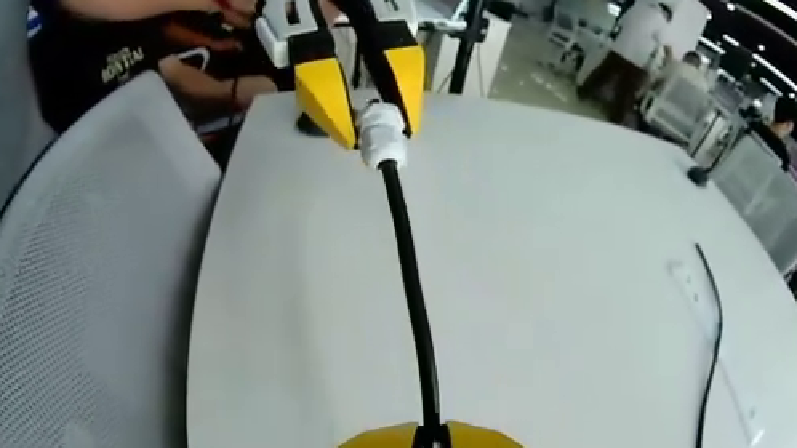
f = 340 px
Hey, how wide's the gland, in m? 0.020 metres
